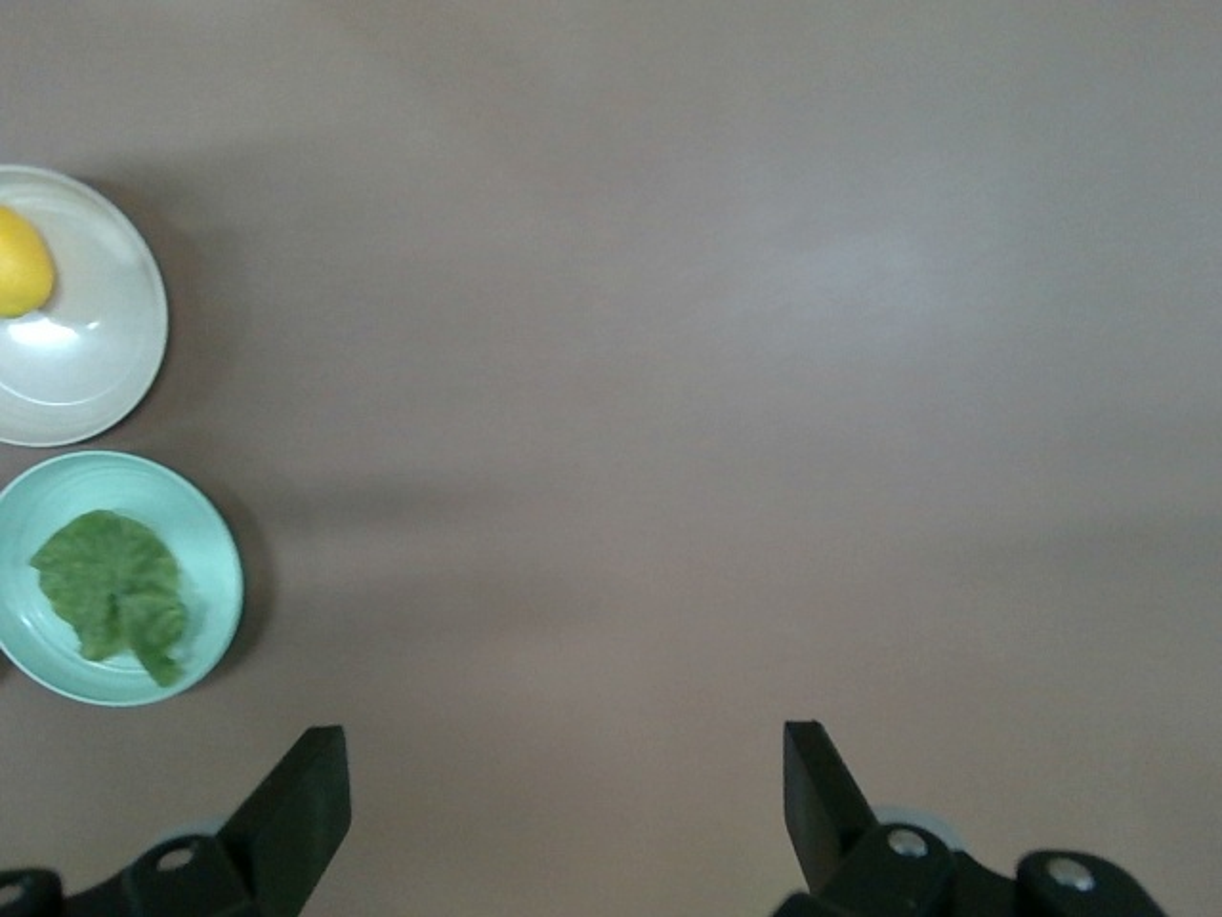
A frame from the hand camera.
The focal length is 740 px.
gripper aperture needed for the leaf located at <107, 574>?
85 millimetres or so.
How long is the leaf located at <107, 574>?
Best guess, 142 millimetres.
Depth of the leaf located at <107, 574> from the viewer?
549 millimetres or so.
